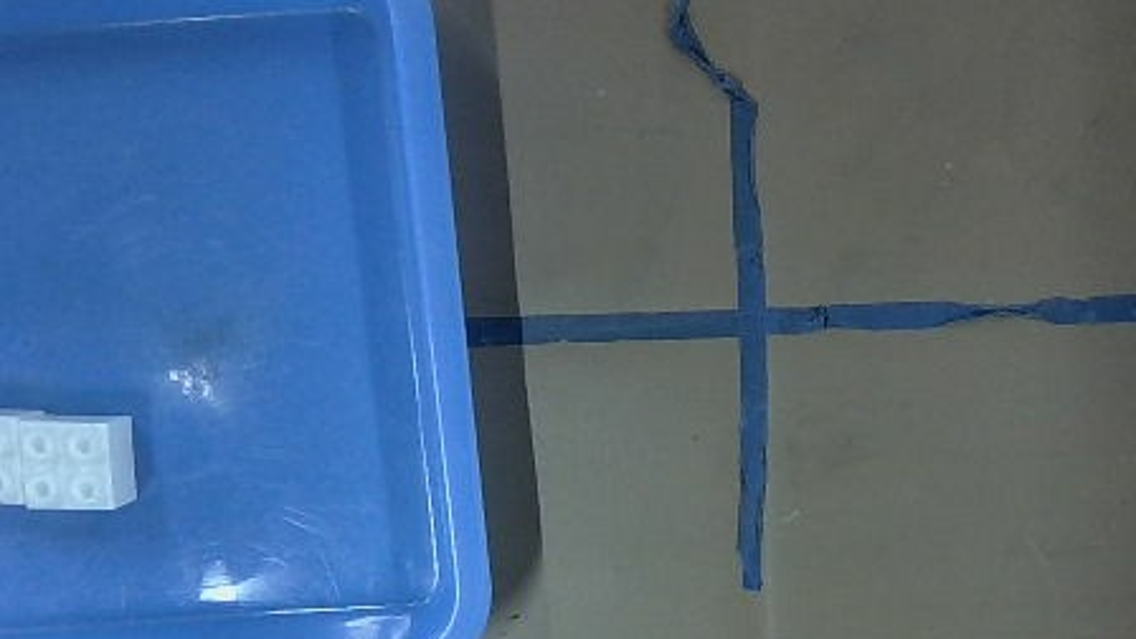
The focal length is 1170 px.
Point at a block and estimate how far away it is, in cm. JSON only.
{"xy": [77, 457], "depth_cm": 41.7}
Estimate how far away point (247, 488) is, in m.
0.44
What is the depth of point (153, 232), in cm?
42.2
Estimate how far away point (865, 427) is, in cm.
43.7
